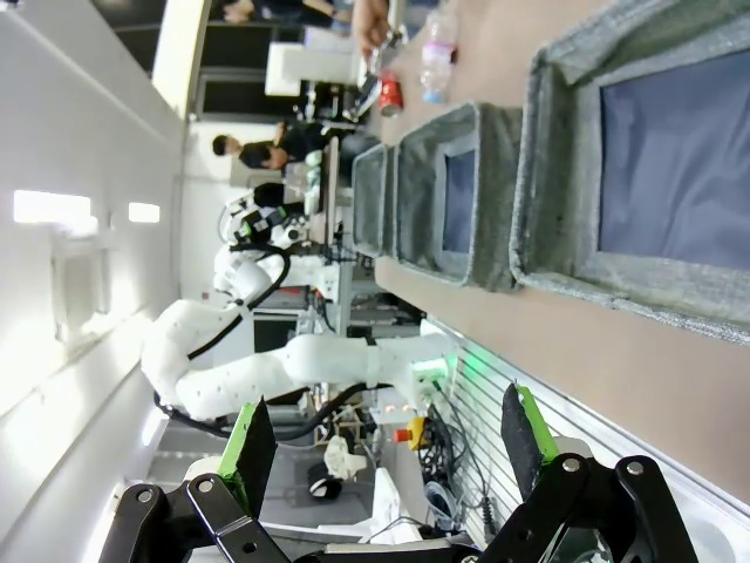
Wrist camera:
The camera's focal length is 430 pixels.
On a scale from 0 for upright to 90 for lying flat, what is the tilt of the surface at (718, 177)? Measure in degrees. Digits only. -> 90
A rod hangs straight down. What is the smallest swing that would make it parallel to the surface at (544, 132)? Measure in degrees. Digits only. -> 12
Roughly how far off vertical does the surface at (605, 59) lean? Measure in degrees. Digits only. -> 5
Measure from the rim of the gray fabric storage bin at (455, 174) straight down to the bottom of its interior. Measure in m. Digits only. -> 0.076
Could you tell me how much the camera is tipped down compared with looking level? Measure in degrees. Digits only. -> 14
